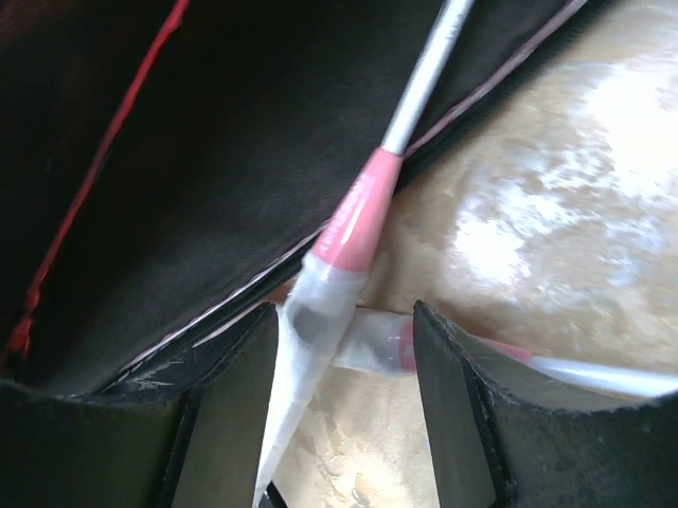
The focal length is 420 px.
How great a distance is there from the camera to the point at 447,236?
6.43 inches

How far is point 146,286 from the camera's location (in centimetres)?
22.4

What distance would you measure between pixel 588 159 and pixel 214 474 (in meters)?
0.14

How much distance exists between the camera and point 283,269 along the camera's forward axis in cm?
18.6

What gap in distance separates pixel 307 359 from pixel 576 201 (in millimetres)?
109

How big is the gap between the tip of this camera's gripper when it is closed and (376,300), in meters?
0.04

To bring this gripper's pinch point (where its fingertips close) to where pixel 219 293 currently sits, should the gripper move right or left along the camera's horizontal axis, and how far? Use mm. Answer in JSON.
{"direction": "left", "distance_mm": 60}

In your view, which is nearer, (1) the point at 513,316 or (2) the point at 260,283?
(1) the point at 513,316

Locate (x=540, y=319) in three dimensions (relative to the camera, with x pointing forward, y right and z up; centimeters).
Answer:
(14.1, 6.6, -2.0)

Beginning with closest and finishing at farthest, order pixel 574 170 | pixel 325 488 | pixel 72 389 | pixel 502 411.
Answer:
pixel 502 411 → pixel 574 170 → pixel 325 488 → pixel 72 389

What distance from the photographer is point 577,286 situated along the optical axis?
0.13 m

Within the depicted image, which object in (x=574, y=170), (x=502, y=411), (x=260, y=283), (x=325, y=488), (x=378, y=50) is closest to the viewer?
(x=502, y=411)

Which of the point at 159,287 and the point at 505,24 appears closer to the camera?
the point at 505,24

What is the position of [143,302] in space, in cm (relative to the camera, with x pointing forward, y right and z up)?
(22.5, -11.1, -2.3)

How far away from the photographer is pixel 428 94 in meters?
0.14

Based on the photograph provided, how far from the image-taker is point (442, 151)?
0.523ft

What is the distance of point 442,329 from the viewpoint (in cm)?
11.1

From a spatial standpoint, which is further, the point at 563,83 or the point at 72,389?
the point at 72,389

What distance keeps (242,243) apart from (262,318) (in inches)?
3.17

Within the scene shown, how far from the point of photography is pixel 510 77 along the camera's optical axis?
142 millimetres

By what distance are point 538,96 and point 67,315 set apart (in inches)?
10.61

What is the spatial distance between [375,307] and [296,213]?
5.5 centimetres

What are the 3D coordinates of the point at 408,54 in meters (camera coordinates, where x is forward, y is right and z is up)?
(0.159, 0.023, 0.079)

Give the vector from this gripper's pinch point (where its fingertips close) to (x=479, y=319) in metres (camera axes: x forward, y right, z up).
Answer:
(0.006, 0.051, -0.004)

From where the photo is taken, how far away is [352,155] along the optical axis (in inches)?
6.77

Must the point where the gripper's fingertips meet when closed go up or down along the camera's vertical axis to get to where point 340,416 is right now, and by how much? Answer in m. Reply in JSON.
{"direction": "down", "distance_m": 0.058}
